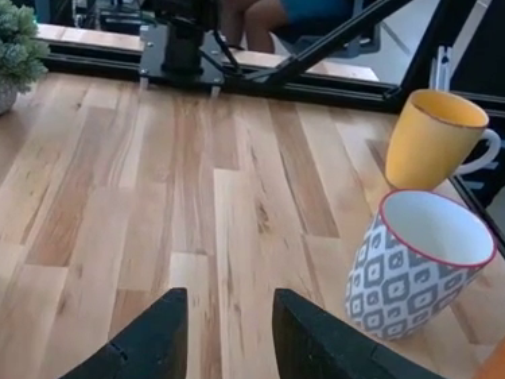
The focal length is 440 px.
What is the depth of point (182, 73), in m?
0.648
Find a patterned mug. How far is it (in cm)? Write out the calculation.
Location: (416, 270)
Edges: (369, 228), (450, 301)
Size in pixels = √((450 - 369)² + (301 - 228)²) = 109 px
True size ≈ 7.7 cm
Distance = focal length × true size / size in pixels = 440 × 7.7 / 109 = 31.1 cm
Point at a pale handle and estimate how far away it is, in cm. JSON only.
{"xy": [494, 142], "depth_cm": 50.4}
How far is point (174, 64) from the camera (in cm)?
64.7
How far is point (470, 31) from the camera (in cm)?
278.5
